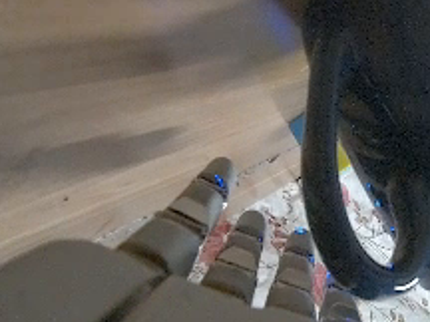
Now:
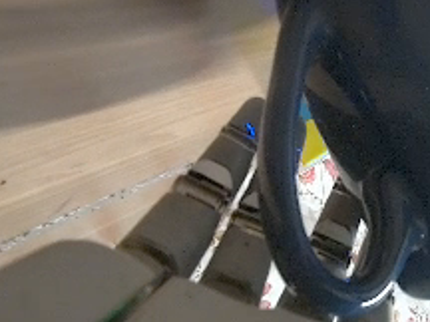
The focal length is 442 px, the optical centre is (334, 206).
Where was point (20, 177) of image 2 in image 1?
[80, 194]
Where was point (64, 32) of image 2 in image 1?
[141, 61]
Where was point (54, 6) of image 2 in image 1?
[139, 40]
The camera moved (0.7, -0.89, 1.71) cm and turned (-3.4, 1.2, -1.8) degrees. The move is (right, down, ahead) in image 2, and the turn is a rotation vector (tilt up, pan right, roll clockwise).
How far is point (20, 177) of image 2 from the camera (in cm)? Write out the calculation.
Match in image 1: (80, 194)
Lens distortion: small
With the camera's turn undone = (80, 194) rotated by (3.4, -1.2, 1.8) degrees = (67, 159)
Parallax in x = 67 - 20 = 47 px
Pixels from centre = 67 - 334 = -267 px
Depth = (focal length * move right - pixels from centre * move ahead) / parallax = (442 * 0.7 - (-267) * 1.71) / 47 = (309.4 - (-456.57)) / 47 = 765.97 / 47 = 16.3 cm
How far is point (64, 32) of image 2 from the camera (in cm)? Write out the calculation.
Match in image 1: (141, 61)
Lens distortion: small, but non-square pixels can throw off triangulation
Depth by eye ≈ 9.8 cm
